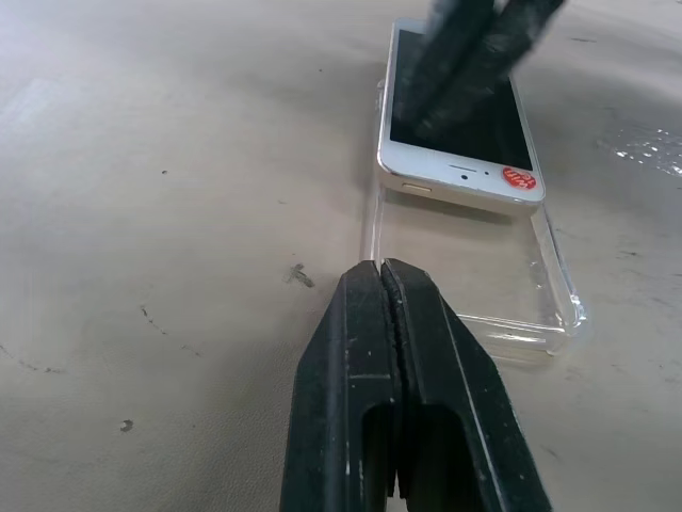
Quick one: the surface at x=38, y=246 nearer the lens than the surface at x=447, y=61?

Yes.

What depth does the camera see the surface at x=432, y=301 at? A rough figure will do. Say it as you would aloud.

Seven centimetres.

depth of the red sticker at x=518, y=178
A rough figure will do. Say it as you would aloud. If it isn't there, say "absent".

Thirteen centimetres.

